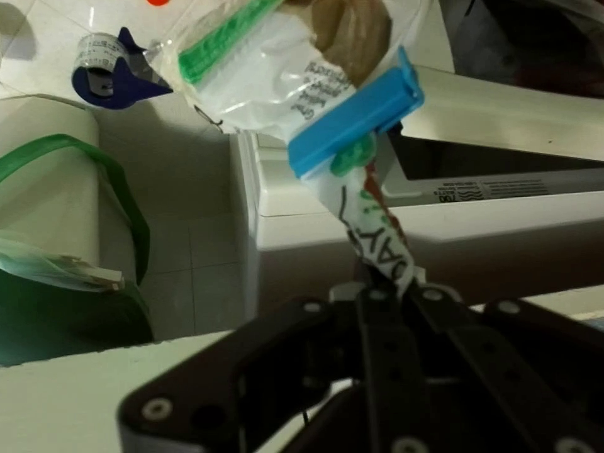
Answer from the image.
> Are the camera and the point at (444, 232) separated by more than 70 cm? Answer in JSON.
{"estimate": false}
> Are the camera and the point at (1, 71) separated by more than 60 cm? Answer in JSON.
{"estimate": false}
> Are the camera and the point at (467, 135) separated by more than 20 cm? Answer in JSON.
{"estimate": true}
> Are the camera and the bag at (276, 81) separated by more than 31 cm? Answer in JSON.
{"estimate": false}
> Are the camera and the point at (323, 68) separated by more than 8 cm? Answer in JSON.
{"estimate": true}
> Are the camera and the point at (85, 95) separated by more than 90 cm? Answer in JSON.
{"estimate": false}
